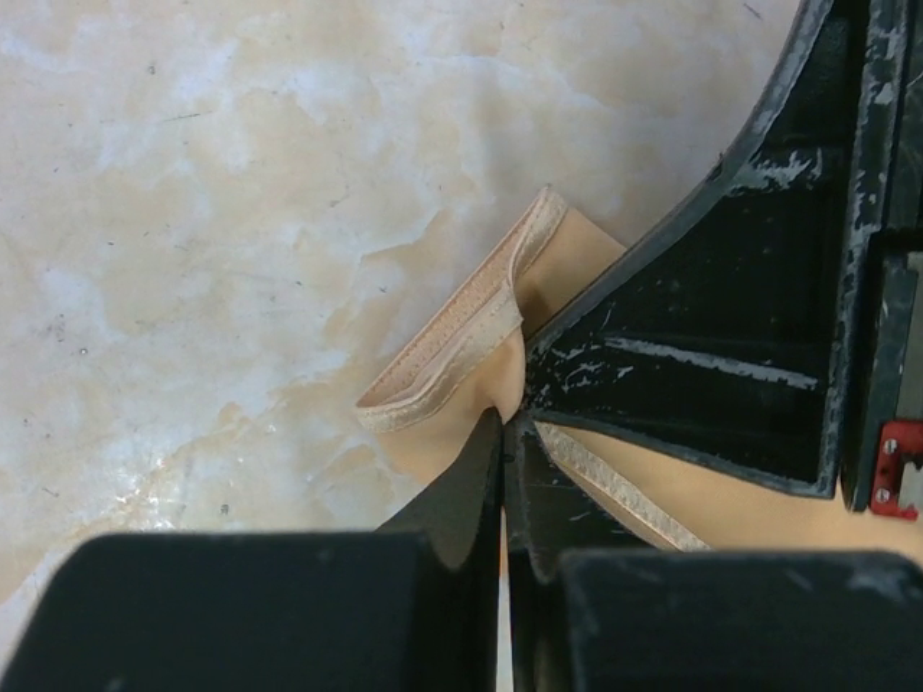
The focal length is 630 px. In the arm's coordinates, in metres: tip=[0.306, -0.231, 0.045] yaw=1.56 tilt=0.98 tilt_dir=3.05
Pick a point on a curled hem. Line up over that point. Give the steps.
Curled hem: pixel (455, 361)
Where the gripper would land: (492, 424)
Offset right in the picture ~ -0.012 m
Offset up in the picture ~ 0.016 m
Picture right, in the arm's axes = (cos(yaw), sin(yaw)) = (cos(1.56), sin(1.56)) = (0.011, 1.000)
Picture up, in the arm's axes = (-sin(yaw), cos(yaw)) = (-1.000, 0.011)
Move = offset right * picture right + offset up * picture up = -0.012 * (0.011, 1.000) + 0.016 * (-1.000, 0.011) = (-0.016, -0.012) m
Target = tip + move = (0.306, -0.231) + (-0.016, -0.012) = (0.290, -0.243) m
Distance to move = sqrt((-0.016)**2 + (-0.012)**2) = 0.02000 m
Lined up to begin with (within 0.02 m)? 0.02000 >= 0.02, so no
